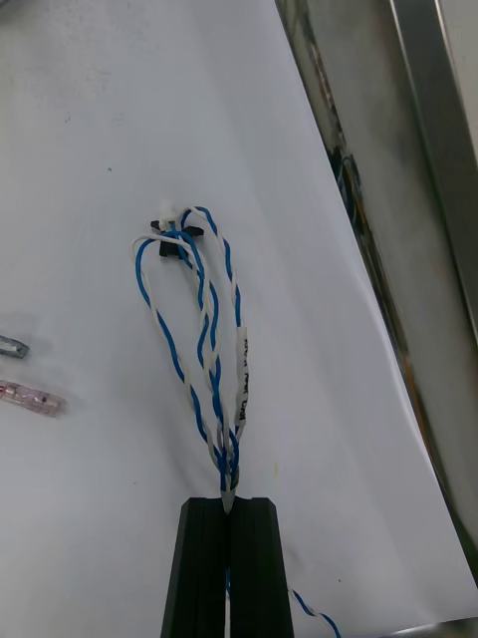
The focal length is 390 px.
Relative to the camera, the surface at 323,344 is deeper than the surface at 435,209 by 3.0 centimeters.
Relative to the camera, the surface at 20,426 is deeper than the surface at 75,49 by 2.1 centimeters.
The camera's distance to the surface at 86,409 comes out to 12.9 centimeters.
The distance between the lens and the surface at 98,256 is 12.0 centimeters.
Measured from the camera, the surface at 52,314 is 12.2 centimeters away.
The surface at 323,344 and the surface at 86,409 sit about 8.1 centimeters from each other.
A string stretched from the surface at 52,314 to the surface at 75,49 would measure 7.6 centimeters.
